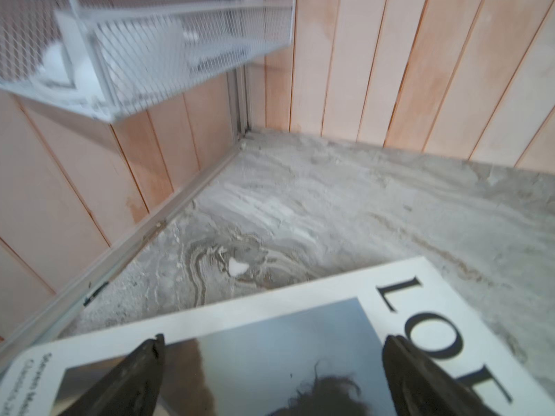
How far forward must the end effector still travel before its fingertips draw even with the thick white LOEWE book?
1. 3.2 cm
2. 2.0 cm
Answer:
2.
What move in the plane perpendicular to the gripper's axis makes the tool tip face the thick white LOEWE book head-on?
1. 1.1 cm to the left, 3.8 cm up
2. 1.1 cm to the left, 3.8 cm down
Answer:
2.
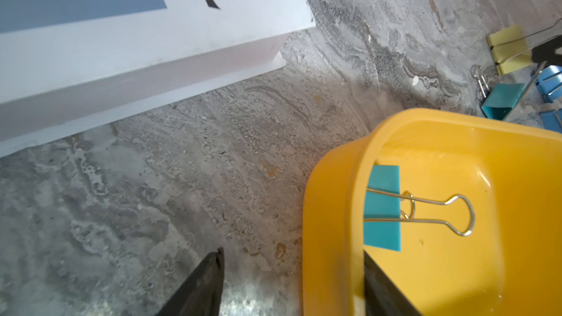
How far forward must the end effector still travel before its fingertips draw even with the shallow yellow plastic tray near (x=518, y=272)?
1. 12.0 cm
2. 5.6 cm
Answer:
2.
What move in the plane perpendicular to the gripper's axis makes the tool tip face the shallow yellow plastic tray head-on?
1. 20.9 cm to the left, 10.2 cm down
2. 20.9 cm to the left, 10.2 cm up
3. 20.9 cm to the right, 10.2 cm down
4. 20.9 cm to the right, 10.2 cm up
Answer:
3.
